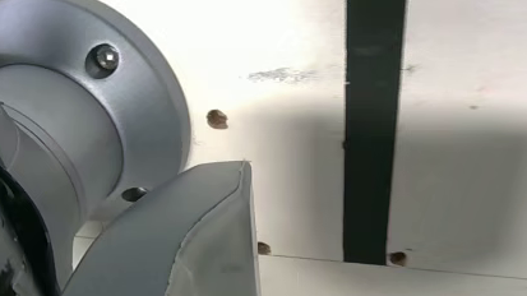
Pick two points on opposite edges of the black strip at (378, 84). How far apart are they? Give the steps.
Physical size ≈ 1.9 cm
Opposite edges: (346, 84), (400, 85)
Size in the image = √((400 - 346)² + (85 - 84)²) = 54 px
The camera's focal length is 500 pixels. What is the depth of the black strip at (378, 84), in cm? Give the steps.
Depth = focal length · physical size / size in the image = 500 · 1.9 / 54 = 17.6 cm
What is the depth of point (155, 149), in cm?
20.7
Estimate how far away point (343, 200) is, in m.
0.219
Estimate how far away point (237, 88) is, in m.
0.198
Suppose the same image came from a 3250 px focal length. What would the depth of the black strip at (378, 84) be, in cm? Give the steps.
Depth = focal length · physical size / size in the image = 3250 · 1.9 / 54 = 114.4 cm
